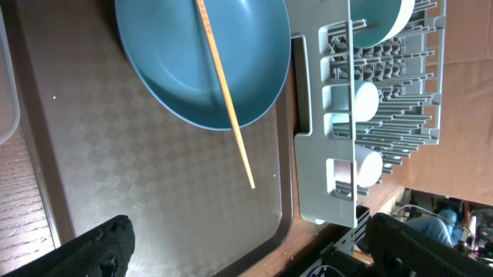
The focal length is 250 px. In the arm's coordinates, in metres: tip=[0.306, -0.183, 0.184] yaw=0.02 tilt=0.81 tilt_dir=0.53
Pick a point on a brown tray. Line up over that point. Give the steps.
Brown tray: at (125, 161)
Going straight down, the gripper lands at: (111, 158)
Error right in the picture ≈ 0.013 m
Error up in the picture ≈ -0.004 m
Picture right, in the arm's axes = (cos(yaw), sin(yaw)) = (cos(0.02), sin(0.02)) = (1.000, 0.020)
Picture up, in the arm's axes = (-sin(yaw), cos(yaw)) = (-0.020, 1.000)
Move = error right × picture right + error up × picture up = 0.013 × (1.000, 0.020) + (-0.004) × (-0.020, 1.000) = (0.013, -0.004) m
New position = tip + move = (0.306, -0.183) + (0.013, -0.004) = (0.319, -0.187) m
Distance to move = √(0.013² + (-0.004)²) = 0.014 m
Already lined up (within 0.02 m)? 0.014 < 0.02, so yes
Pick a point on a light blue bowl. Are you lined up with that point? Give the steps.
Light blue bowl: at (159, 23)
Going straight down, the gripper lands at: (111, 158)
Error right in the picture ≈ 0.048 m
Error up in the picture ≈ 0.134 m
Picture right, in the arm's axes = (cos(yaw), sin(yaw)) = (cos(0.02), sin(0.02)) = (1.000, 0.020)
Picture up, in the arm's axes = (-sin(yaw), cos(yaw)) = (-0.020, 1.000)
Move = error right × picture right + error up × picture up = 0.048 × (1.000, 0.020) + 0.134 × (-0.020, 1.000) = (0.045, 0.135) m
New position = tip + move = (0.306, -0.183) + (0.045, 0.135) = (0.351, -0.048) m
Distance to move = √(0.045² + 0.135²) = 0.142 m
Lined up (within 0.02 m)? 0.142 ≥ 0.02, so no
